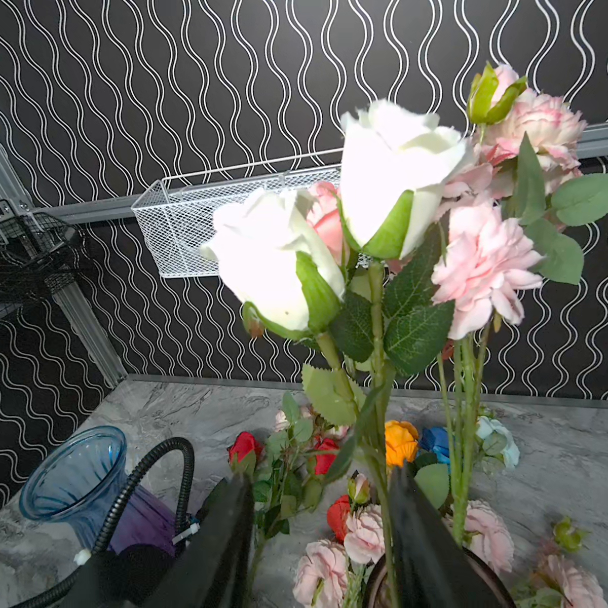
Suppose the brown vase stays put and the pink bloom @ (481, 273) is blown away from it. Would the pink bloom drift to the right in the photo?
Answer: Yes.
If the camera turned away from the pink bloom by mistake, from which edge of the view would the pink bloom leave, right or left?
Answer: Right.
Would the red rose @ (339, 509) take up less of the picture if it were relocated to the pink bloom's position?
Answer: No.
